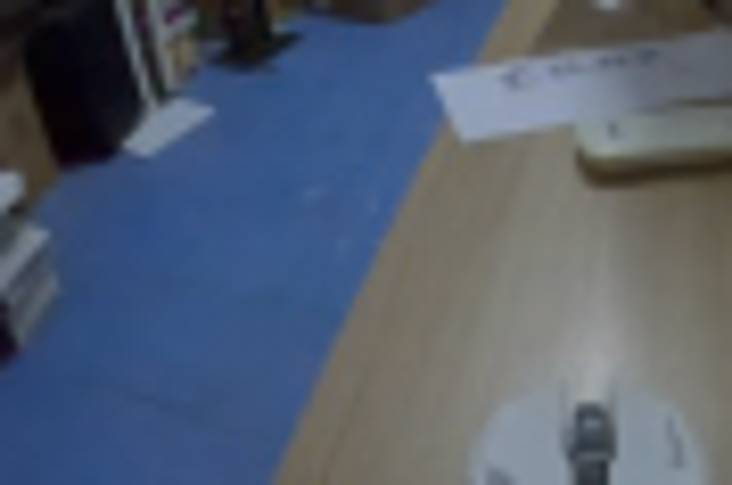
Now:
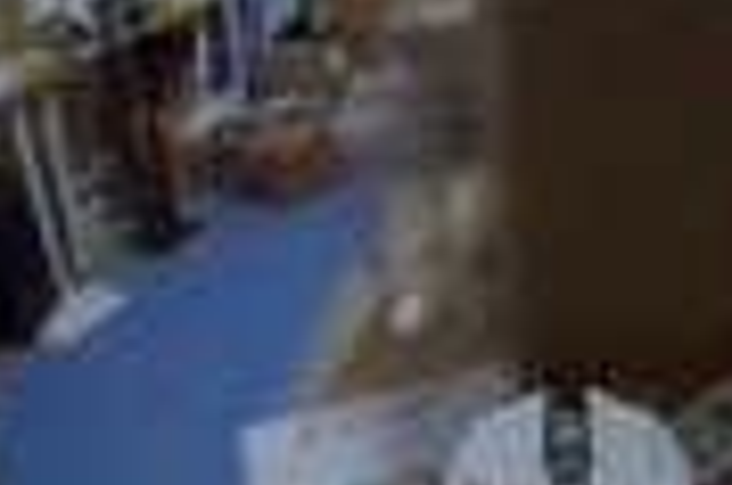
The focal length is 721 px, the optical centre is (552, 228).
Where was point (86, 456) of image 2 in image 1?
[169, 261]
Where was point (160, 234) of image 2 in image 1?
[252, 48]
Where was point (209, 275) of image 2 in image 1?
[305, 85]
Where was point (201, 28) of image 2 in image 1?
out of view
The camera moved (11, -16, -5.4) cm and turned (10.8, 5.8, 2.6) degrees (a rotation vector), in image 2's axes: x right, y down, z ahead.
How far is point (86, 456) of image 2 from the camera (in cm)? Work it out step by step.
In image 1: (169, 261)
Lens distortion: too large to triangulate
Depth: about 136.8 cm
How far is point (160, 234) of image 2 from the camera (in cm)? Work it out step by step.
In image 1: (252, 48)
Lens distortion: too large to triangulate
Depth: about 229.1 cm
